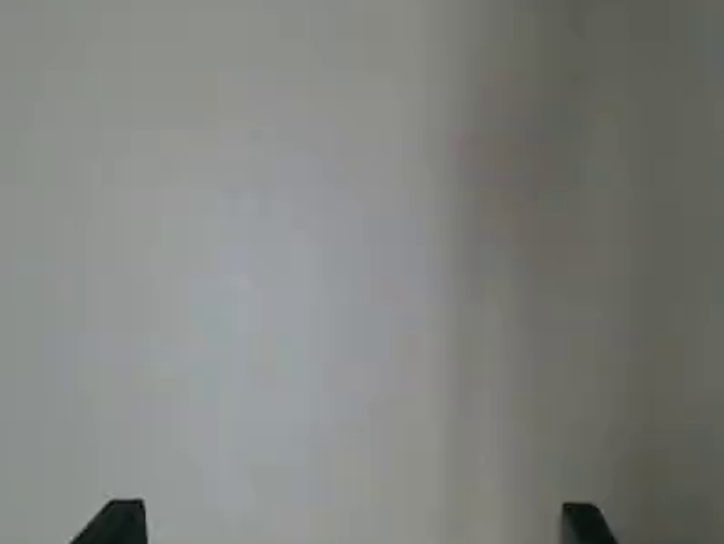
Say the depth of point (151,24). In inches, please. approx. 22 in
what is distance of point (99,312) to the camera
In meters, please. approx. 0.61 m
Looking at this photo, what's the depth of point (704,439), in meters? approx. 0.61 m
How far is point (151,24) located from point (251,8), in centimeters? approx. 8 cm
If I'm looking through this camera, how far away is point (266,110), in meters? approx. 0.58 m
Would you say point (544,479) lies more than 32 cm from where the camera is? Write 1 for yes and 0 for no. 1
